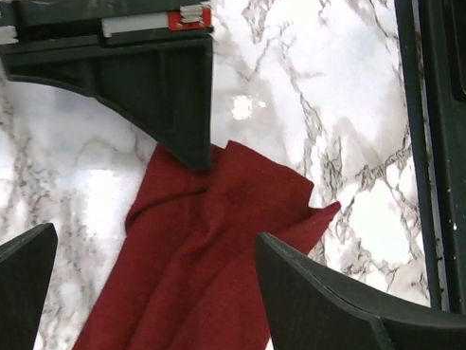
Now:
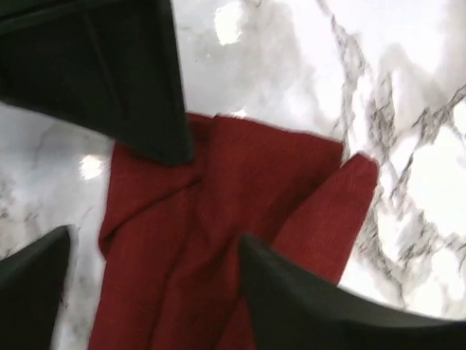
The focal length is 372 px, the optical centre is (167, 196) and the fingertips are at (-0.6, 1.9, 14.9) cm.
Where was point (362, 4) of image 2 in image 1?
[323, 88]
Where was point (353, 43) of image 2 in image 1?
[314, 113]
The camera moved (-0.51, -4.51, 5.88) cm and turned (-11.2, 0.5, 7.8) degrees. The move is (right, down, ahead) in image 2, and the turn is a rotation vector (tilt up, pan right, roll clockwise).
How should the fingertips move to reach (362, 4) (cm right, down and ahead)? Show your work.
Same point in image 1: (323, 88)
Lens distortion: small
With the camera's turn undone = (323, 88) rotated by (11.2, -0.5, -7.8) degrees = (310, -19)
Shift in x = 310 - 362 = -52 px
Pixels from centre = 310 - 167 = 143 px
Depth = (focal length × move right - pixels from centre × move ahead) / shift = (372 × (-0.51) - 143 × 5.88) / (-52) = (-189.72 - 840.84) / (-52) = -1030.56 / (-52) = 19.8 cm
Right of the camera = (x - centre x) × depth / focal length = (362 - 167) × 19.8 / 372 = 10.4 cm
Down from the camera = (y - centre y) × depth / focal length = (4 - 196) × 19.8 / 372 = -10.2 cm
Offset = (right, down, depth) - fingertips = (10.4, -10.2, 19.8) - (-0.6, 1.9, 14.9) = (11.0, -12.1, 4.9) cm
Between the fingers? no
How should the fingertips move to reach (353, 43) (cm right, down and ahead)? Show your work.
Same point in image 1: (314, 113)
Lens distortion: small
With the camera's turn undone = (314, 113) rotated by (11.2, -0.5, -7.8) degrees = (302, 12)
Shift in x = 302 - 353 = -51 px
Pixels from centre = 302 - 167 = 135 px
Depth = (focal length × move right - pixels from centre × move ahead) / shift = (372 × (-0.51) - 135 × 5.88) / (-51) = (-189.72 - 793.8) / (-51) = -983.52 / (-51) = 19.3 cm
Right of the camera ≈ 9.8 cm
Down from the camera ≈ -8.0 cm
Offset = (right, down, depth) - fingertips = (9.8, -8.0, 19.3) - (-0.6, 1.9, 14.9) = (10.4, -9.9, 4.4) cm
Between the fingers? no
